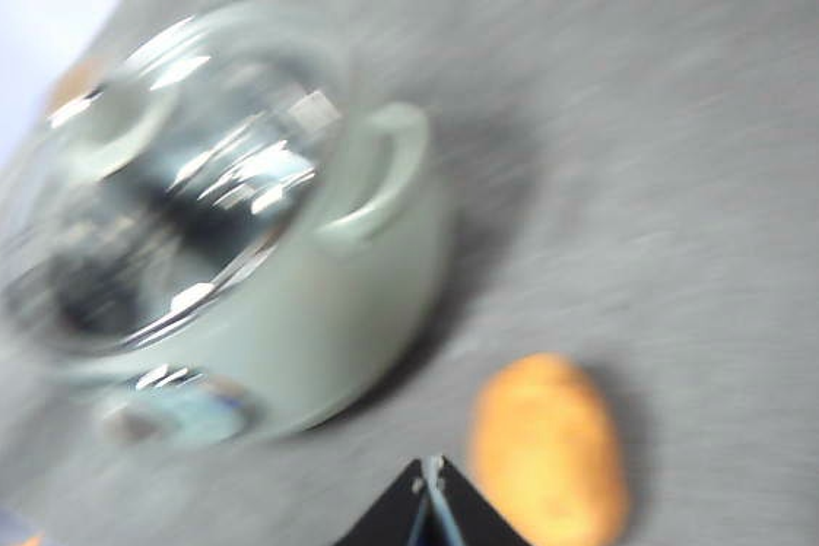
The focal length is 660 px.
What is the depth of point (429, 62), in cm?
52.6
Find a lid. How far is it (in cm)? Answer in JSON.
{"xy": [167, 181], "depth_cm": 44.3}
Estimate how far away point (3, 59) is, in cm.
77.5
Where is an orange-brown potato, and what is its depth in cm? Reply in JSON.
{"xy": [543, 437], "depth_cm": 29.2}
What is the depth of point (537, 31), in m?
0.487
